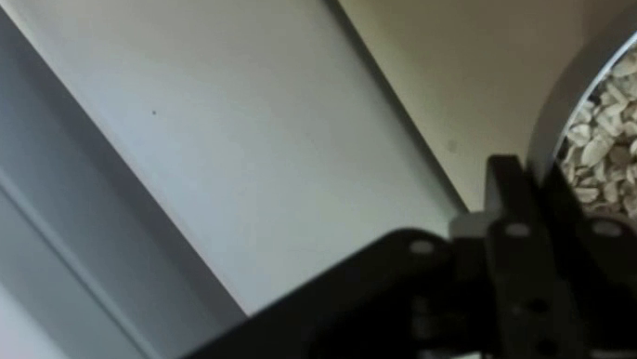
### What's the camera depth reading for point 381,195?
1) 229 millimeters 2) 424 millimeters 3) 784 millimeters
1)

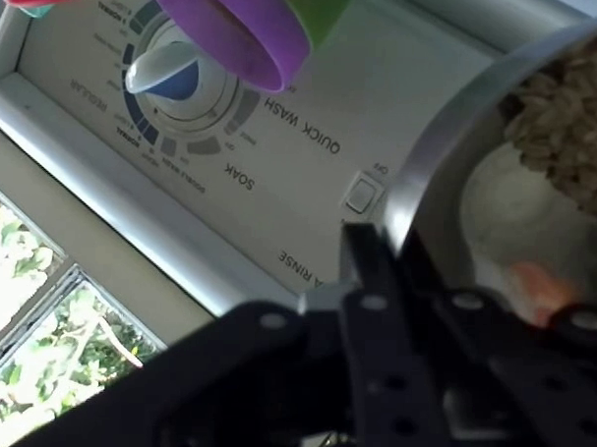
### What's the camera depth reading for point 204,351?
1) 480 millimeters 2) 231 millimeters 3) 111 millimeters
3)

